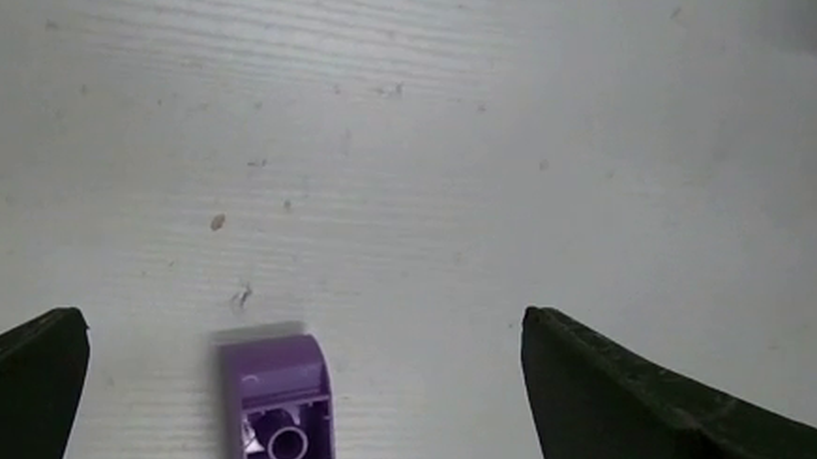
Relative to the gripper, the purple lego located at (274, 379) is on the left.
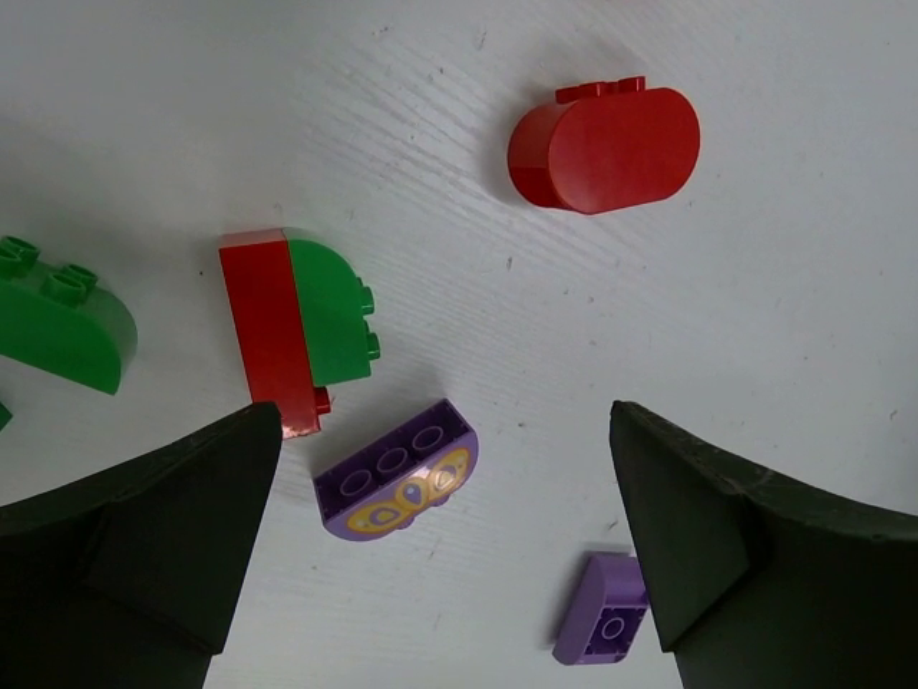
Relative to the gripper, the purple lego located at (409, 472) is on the left.
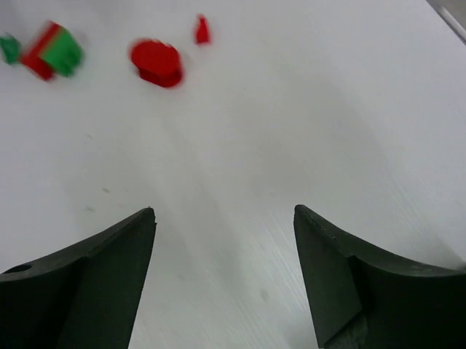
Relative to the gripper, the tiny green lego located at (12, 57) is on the left.
